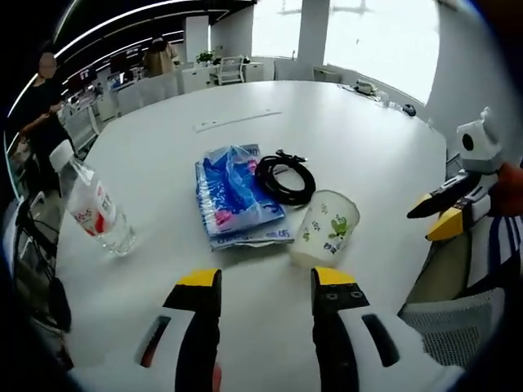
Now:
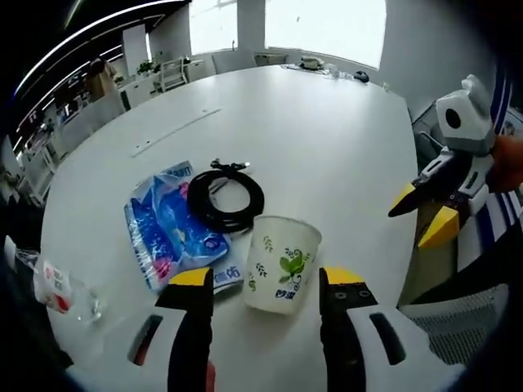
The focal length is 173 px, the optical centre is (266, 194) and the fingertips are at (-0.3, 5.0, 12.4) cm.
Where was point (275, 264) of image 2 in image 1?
[327, 223]
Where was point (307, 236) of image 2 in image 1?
[352, 212]
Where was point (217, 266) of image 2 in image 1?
[271, 227]
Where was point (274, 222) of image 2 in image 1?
[330, 195]
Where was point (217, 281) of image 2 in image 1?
[270, 236]
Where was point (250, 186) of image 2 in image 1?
[306, 176]
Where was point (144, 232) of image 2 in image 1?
[211, 186]
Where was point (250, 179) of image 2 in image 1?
[307, 170]
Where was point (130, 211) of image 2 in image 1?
[201, 167]
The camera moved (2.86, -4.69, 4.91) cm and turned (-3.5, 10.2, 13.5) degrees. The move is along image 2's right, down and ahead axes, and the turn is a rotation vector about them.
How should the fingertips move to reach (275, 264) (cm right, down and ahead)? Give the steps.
Match in image 1: (327, 223)
Lens distortion: small
Without the rotation = (327, 223) rotated by (3.5, -10.2, -13.5) degrees = (298, 200)
Parallax in y = 200 − 264 = -64 px
Pixels from centre = 200 − 194 = 6 px
Depth = (focal length × move down − pixels from centre × move ahead) / parallax = (173 × (-4.69) − 6 × 4.91) / (-64) = (-811.37 − 29.46) / (-64) = -840.83 / (-64) = 13.1 cm
Right of the camera ≈ 0.7 cm
Down from the camera ≈ 5.6 cm
Offset = (right, down, depth) − fingertips = (0.7, 5.6, 13.1) − (-0.3, 5.0, 12.4) = (1.0, 0.6, 0.7) cm
Between the fingers? maybe
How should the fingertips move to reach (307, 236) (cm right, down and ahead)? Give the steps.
Match in image 1: (352, 212)
Lens distortion: small
Without the rotation = (352, 212) rotated by (3.5, -10.2, -13.5) degrees = (317, 185)
Parallax in y = 185 − 236 = -51 px
Pixels from centre = 185 − 194 = -9 px
Depth = (focal length × move down − pixels from centre × move ahead) / parallax = (173 × (-4.69) − (-9) × 4.91) / (-51) = (-811.37 − (-44.19)) / (-51) = -767.18 / (-51) = 15.0 cm
Right of the camera ≈ 3.7 cm
Down from the camera ≈ 3.8 cm
Offset = (right, down, depth) − fingertips = (3.7, 3.8, 15.0) − (-0.3, 5.0, 12.4) = (4.0, -1.2, 2.6) cm
Between the fingers? no
